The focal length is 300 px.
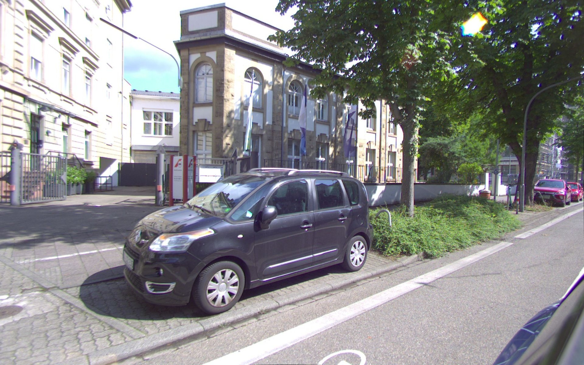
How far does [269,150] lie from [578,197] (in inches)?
940

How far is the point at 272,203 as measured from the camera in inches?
150

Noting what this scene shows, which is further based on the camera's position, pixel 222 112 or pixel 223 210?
pixel 222 112

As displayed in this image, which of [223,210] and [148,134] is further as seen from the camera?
[148,134]

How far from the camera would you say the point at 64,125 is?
18194mm

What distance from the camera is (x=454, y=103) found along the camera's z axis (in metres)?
19.8

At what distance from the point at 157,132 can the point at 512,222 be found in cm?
3045

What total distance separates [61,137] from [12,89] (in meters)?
5.41

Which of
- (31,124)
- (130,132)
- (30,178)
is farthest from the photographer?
(130,132)

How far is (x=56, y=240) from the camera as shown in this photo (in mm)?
6076

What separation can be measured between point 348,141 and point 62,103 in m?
16.5

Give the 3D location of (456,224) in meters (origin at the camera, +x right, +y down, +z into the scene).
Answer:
(4.26, 1.12, 7.62)

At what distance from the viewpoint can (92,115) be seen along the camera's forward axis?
2158 cm

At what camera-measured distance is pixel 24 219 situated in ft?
26.3

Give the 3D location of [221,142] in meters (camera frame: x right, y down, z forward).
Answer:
(-3.34, -1.77, 15.25)

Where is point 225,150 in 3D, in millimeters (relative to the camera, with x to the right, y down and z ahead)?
(-3166, -1395, 15304)

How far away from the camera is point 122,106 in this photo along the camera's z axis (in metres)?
27.6

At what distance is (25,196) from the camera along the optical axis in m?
12.7

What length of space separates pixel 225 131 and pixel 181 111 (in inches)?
111

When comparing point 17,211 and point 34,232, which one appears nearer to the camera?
point 34,232

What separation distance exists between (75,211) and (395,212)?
9.68 metres

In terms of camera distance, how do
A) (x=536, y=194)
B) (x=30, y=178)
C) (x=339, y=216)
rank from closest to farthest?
(x=339, y=216) → (x=30, y=178) → (x=536, y=194)

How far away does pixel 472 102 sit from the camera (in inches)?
751
